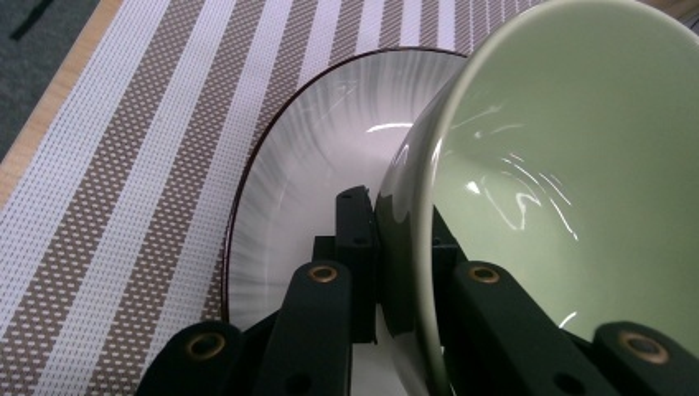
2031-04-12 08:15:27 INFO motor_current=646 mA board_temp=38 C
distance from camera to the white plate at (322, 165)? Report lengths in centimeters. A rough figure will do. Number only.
13
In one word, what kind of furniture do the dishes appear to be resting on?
Table
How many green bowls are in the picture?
Just one
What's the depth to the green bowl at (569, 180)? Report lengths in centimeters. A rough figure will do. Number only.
17
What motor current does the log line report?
The log line reports a motor current of 646 mA.
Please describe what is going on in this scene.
A black gripper is holding a pale green bowl by its rim, above a white dish with a dark edge. The dish sits on a woven mat with brown and white stripes, and a strip of wood shows along the edge.
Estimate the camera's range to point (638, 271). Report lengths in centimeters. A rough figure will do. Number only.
16
